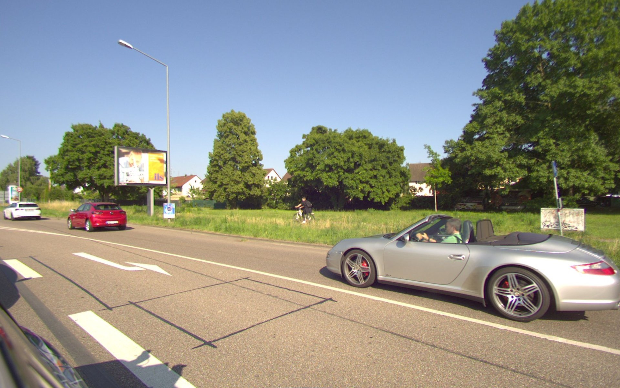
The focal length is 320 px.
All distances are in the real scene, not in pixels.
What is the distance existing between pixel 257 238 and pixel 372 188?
33.4 meters

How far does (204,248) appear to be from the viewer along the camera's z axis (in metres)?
10.4

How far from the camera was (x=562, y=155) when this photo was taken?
2640cm

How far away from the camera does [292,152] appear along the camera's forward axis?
1692 inches

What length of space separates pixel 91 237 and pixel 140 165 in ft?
40.5

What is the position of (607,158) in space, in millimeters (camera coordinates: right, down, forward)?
(23637, -2634, 25197)

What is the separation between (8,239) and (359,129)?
110 ft

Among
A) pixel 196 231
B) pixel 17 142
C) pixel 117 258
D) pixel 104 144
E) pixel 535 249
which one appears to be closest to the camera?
pixel 535 249

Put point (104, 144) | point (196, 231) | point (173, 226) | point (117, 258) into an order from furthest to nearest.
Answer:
point (104, 144) > point (173, 226) > point (196, 231) > point (117, 258)

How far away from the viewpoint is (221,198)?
156 feet

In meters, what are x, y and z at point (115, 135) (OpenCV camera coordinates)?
(-32.46, -9.53, 55.00)

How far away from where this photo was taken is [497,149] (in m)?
29.2

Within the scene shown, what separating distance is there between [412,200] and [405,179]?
7419 millimetres

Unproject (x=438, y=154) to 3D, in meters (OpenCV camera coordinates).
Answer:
(13.95, -3.93, 33.78)

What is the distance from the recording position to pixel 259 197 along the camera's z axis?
171 ft

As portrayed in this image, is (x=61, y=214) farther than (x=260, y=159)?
No

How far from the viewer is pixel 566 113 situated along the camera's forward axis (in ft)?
99.6

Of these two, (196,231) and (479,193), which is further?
(479,193)

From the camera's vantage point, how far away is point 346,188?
36661 mm

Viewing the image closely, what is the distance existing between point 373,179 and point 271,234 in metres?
26.5

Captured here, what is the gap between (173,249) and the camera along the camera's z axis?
10.3 metres

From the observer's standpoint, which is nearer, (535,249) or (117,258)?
(535,249)

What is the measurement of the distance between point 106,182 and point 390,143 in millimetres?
44230
